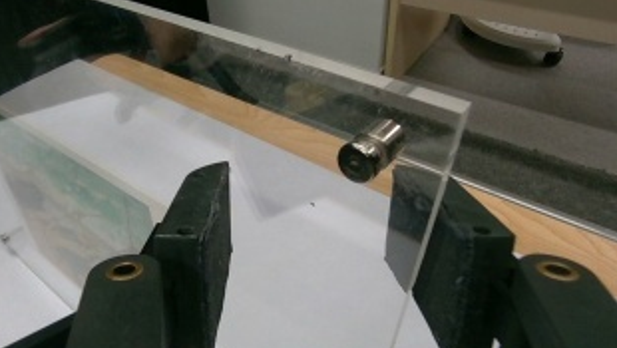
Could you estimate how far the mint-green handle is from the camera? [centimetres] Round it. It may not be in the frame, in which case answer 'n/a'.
n/a
